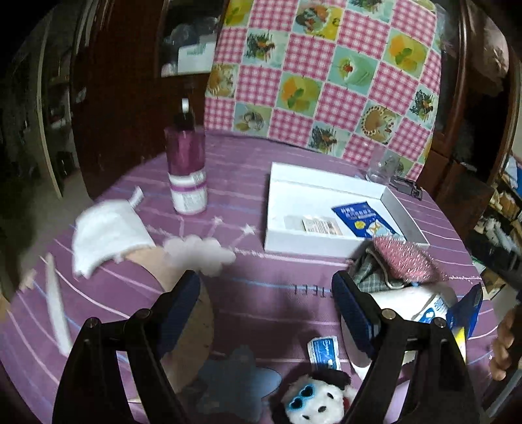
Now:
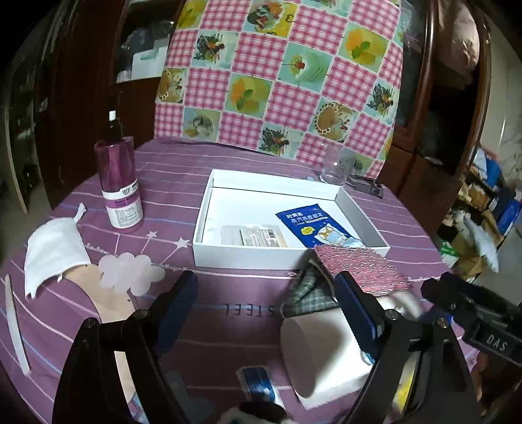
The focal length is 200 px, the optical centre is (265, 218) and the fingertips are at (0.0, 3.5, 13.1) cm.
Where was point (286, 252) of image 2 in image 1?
[348, 241]
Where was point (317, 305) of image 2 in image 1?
[373, 287]
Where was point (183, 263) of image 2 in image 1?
[252, 248]
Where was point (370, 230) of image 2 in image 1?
[413, 228]
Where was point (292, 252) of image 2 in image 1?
[352, 242]
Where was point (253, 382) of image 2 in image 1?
[320, 353]
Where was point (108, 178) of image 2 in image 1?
[178, 164]
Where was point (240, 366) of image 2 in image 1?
[312, 338]
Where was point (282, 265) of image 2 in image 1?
[342, 252]
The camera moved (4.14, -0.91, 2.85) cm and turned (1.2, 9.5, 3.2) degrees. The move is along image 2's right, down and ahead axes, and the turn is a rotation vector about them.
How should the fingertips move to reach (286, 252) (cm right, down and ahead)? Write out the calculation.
Same point in image 1: (348, 241)
Lens distortion: too large to triangulate
Depth ~ 22.3 cm
Right of the camera = (x - centre x) * depth / focal length = (286 - 265) * 22.3 / 200 = 2.3 cm
Down from the camera = (y - centre y) * depth / focal length = (252 - 218) * 22.3 / 200 = 3.8 cm
From the fingertips = (right, down, depth) - fingertips = (2.3, 3.8, 22.3) - (0.0, 3.5, 13.1) = (2.3, 0.3, 9.2) cm
Would the fingertips close on that exact spot? no
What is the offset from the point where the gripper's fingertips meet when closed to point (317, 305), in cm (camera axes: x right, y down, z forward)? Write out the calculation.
Same point in image 1: (373, 287)
Lens distortion: too large to triangulate
Depth ~ 17.2 cm
Right of the camera ~ 4.9 cm
Down from the camera ~ 8.2 cm
From the fingertips = (right, down, depth) - fingertips = (4.9, 8.2, 17.2) - (0.0, 3.5, 13.1) = (4.9, 4.7, 4.1) cm
Would the fingertips close on that exact spot? no
